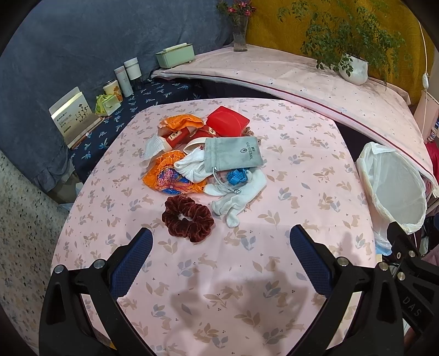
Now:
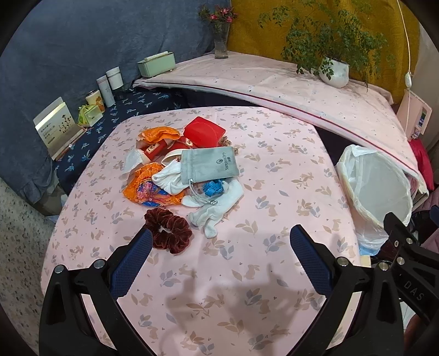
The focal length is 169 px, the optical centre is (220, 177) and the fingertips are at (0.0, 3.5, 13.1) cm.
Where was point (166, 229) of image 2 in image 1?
[187, 217]
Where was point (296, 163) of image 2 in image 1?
[318, 156]
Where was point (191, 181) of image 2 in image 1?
[215, 170]
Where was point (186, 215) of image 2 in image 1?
[209, 204]
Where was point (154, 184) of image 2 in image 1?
[176, 171]
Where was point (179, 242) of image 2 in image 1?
[201, 230]
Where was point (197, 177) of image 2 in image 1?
[221, 165]
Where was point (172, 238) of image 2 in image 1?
[194, 226]
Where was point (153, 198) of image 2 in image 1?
[174, 186]
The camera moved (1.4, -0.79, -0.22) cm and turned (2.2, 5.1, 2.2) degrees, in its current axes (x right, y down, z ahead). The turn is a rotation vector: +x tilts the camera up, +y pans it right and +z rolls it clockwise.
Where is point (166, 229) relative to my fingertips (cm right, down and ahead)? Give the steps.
In image 1: (187, 217)
Lens distortion: small
Without the rotation = (187, 217) rotated by (-2.2, -5.1, -2.2) degrees = (172, 226)
Shift in x = 172 - 166 = 6 px, too small to triangulate
Depth ≈ 25.8 cm
Right of the camera ≈ -8.8 cm
Down from the camera ≈ 8.4 cm
Offset = (right, down, depth) - fingertips = (-8.8, 8.4, 25.8) - (0.0, 3.5, 13.1) = (-8.8, 4.9, 12.7) cm
Between the fingers? no
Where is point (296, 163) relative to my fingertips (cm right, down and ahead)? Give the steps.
In image 1: (318, 156)
Lens distortion: too large to triangulate
Depth ≈ 33.2 cm
Right of the camera ≈ 16.3 cm
Down from the camera ≈ -3.1 cm
Offset = (right, down, depth) - fingertips = (16.3, -3.1, 33.2) - (0.0, 3.5, 13.1) = (16.3, -6.6, 20.1) cm
Between the fingers? no
